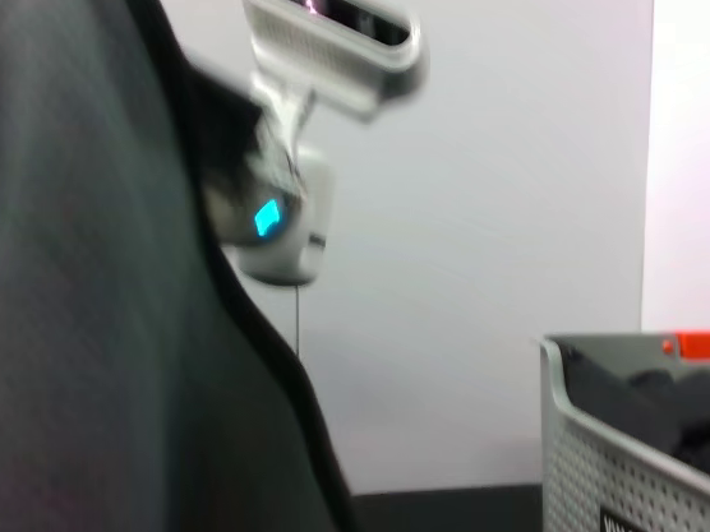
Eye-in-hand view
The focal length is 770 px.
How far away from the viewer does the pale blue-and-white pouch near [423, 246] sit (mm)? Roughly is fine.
No pale blue-and-white pouch in view, so I can't say.

